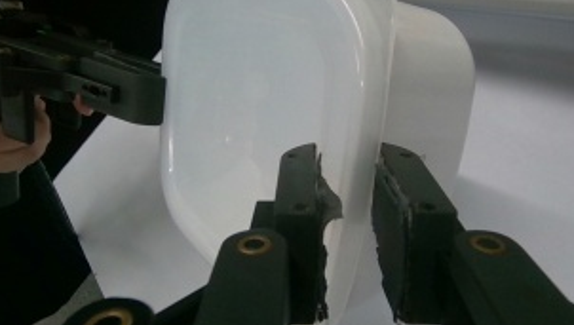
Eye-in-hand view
> Not the pixel distance, the real one: how far is the point at (x=491, y=23) from the point at (x=56, y=286)? Use cm.
146.3
> What depth does the camera see the container seen at (x=259, y=88) at? Use cm.
13.8
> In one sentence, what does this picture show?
A black gripper's jaws are on either side of the rim of a white plastic container tipped on its side on a white surface, with another black gripper and part of a hand at the left.
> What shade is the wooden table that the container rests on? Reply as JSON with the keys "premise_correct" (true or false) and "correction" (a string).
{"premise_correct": false, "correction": "The container rests on a plain white surface, with no wood visible."}
> Between the point at (x=299, y=244) and the point at (x=56, y=286), which is at greater depth?
point at (x=56, y=286)
> More than 20 centimetres between the camera and the point at (x=491, y=23)?
Yes
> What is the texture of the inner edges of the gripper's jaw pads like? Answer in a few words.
Rough, ragged and torn
